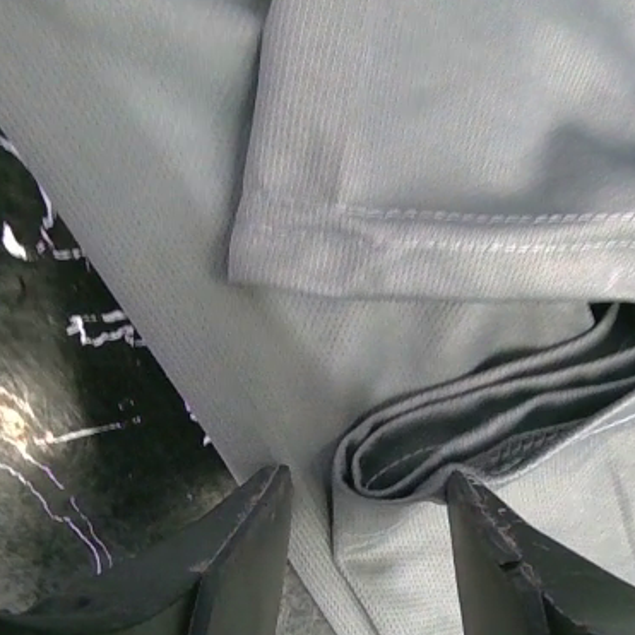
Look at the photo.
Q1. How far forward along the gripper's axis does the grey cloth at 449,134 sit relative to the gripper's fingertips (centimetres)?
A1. roughly 4.4 cm

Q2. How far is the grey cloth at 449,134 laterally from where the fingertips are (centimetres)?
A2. 1.6 cm right

